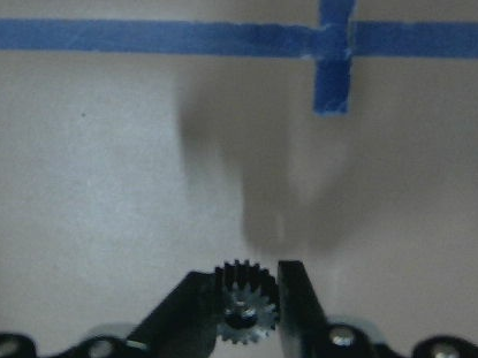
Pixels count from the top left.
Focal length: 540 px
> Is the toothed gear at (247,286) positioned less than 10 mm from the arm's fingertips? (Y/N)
N
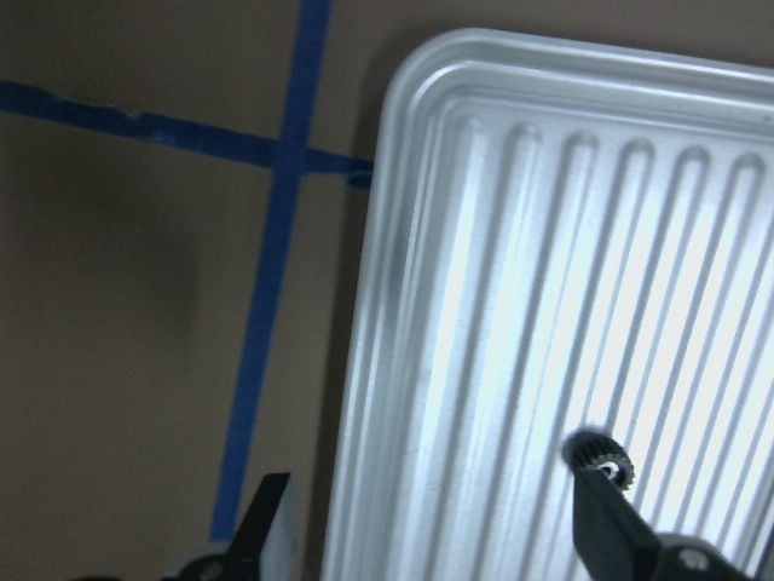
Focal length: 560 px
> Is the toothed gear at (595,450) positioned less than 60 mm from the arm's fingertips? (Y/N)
N
